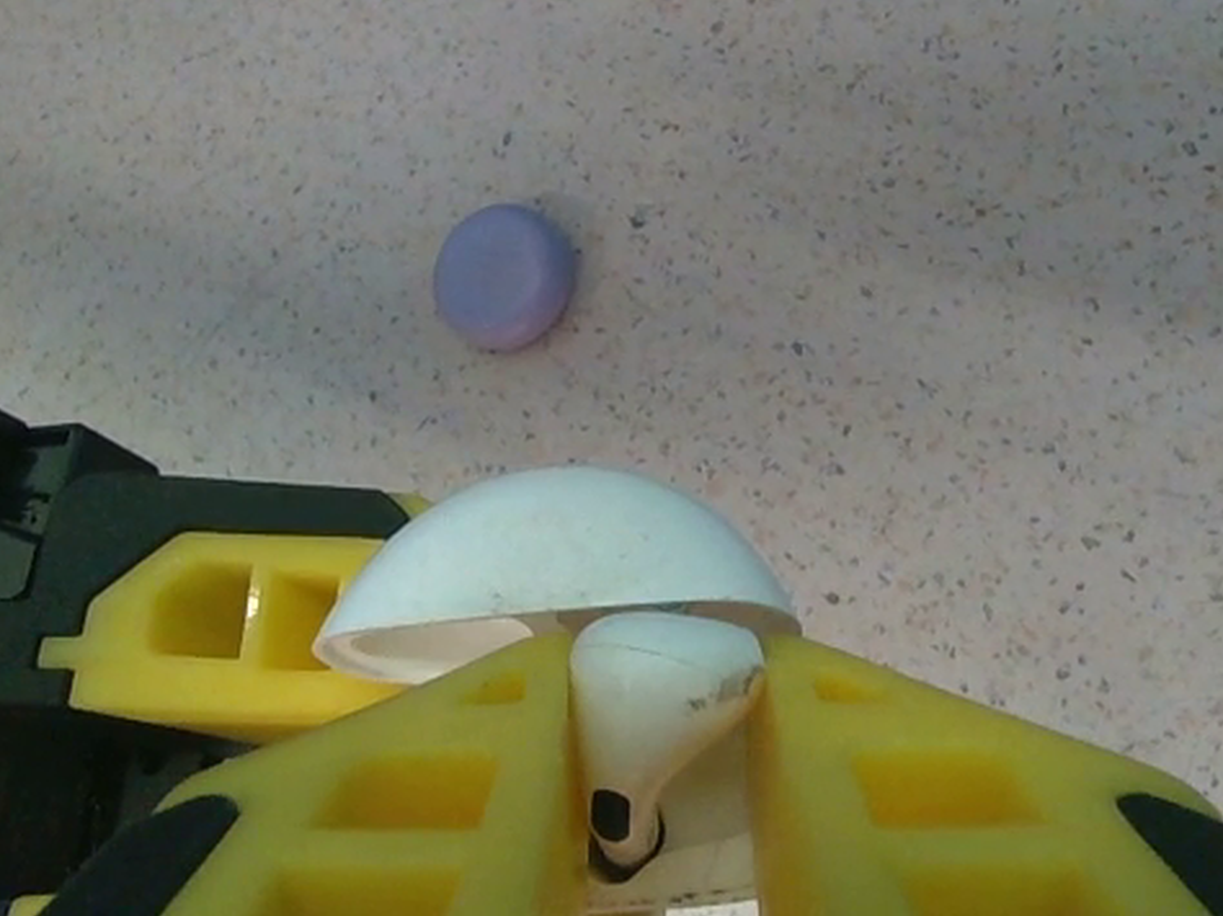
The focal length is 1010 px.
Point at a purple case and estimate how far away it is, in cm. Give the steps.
Position in the image: (501, 279)
Endpoints: (452, 328), (556, 224)
Size in the image = sqrt((556 - 452)^2 + (328 - 224)^2) = 147 px
True size: about 4.9 cm
Depth = focal length * true size / size in the image = 1010 * 4.9 / 147 = 33.7 cm
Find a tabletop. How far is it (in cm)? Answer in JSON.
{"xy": [984, 76], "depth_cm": 30.9}
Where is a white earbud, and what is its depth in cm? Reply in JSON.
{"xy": [656, 690], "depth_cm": 7.9}
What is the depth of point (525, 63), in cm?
37.5
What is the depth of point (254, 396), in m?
0.384
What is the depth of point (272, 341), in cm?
38.7
